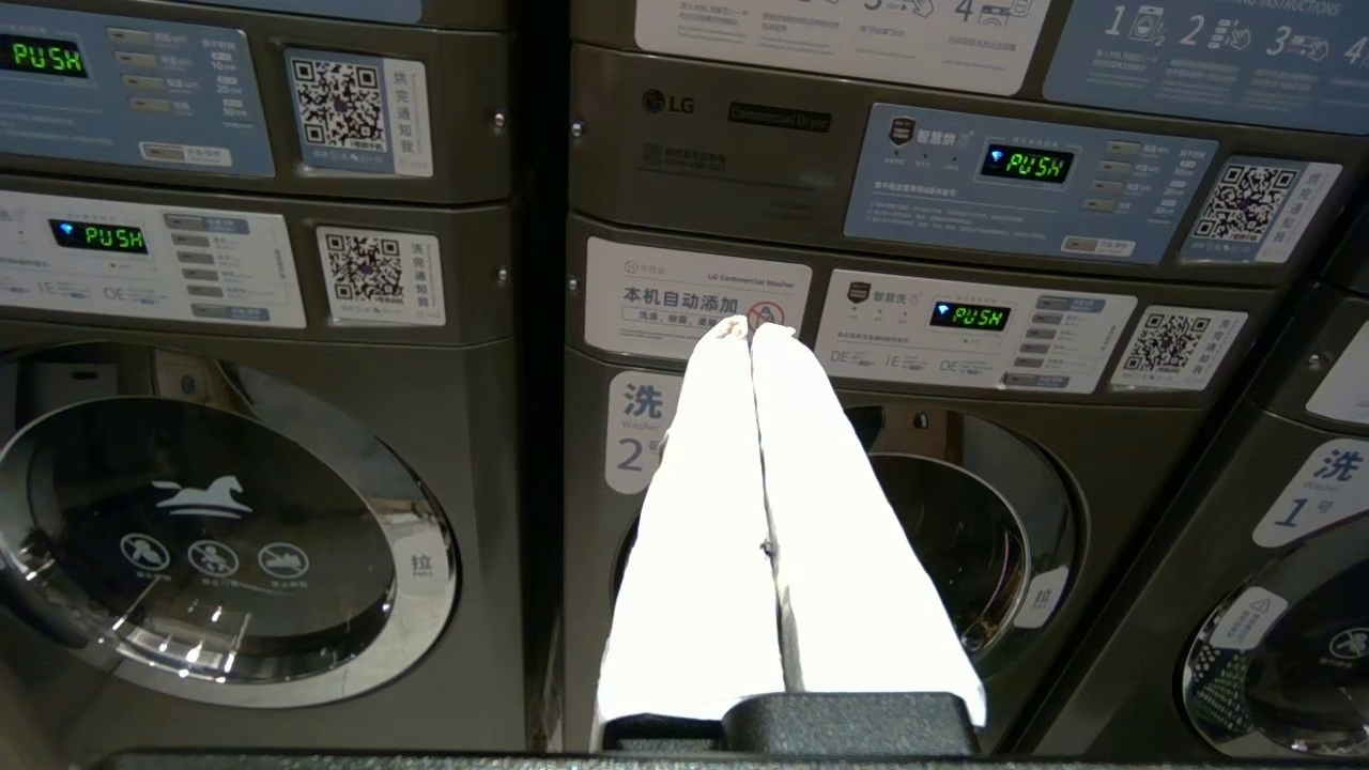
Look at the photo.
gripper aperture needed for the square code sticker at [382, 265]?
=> Just about 0.100 m.
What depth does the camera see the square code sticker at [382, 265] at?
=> 0.602 m.
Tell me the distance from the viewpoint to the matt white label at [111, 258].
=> I'd estimate 0.579 m.
